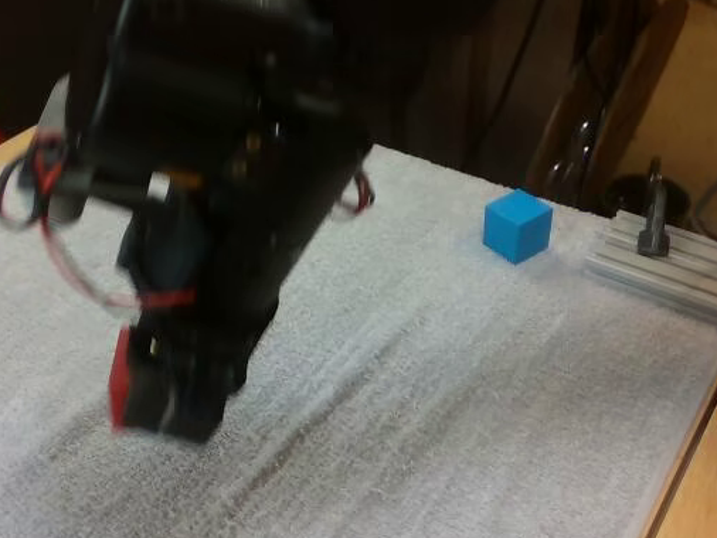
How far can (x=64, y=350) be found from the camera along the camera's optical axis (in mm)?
658

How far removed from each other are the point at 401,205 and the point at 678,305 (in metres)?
0.26

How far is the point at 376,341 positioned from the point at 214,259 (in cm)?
33.5

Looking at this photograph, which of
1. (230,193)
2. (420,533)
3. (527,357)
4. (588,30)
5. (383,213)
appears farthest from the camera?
(588,30)

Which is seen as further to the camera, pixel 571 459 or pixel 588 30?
pixel 588 30

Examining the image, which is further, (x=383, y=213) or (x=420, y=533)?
(x=383, y=213)

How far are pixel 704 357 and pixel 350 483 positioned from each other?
0.28 m

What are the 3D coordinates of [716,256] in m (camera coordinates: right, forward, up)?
(0.284, 0.693, 0.009)

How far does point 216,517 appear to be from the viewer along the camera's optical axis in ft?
1.75

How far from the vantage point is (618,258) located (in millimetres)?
699

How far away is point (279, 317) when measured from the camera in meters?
0.68

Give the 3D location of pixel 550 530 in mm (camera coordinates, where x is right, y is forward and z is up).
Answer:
(116, 521, -158)

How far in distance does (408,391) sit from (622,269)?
20.6cm

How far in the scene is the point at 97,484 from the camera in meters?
0.56

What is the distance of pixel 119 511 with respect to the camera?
0.54 m

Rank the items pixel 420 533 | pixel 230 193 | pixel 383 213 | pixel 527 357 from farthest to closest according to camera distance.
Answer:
pixel 383 213, pixel 527 357, pixel 420 533, pixel 230 193

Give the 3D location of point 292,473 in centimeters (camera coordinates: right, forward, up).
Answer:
(-4.3, 56.0, -13.4)

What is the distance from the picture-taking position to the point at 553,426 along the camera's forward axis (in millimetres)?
586

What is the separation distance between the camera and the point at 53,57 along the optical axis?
1.24 metres

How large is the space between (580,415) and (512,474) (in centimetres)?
7.3

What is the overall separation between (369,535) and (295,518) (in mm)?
48

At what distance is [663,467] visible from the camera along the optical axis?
55.3 cm
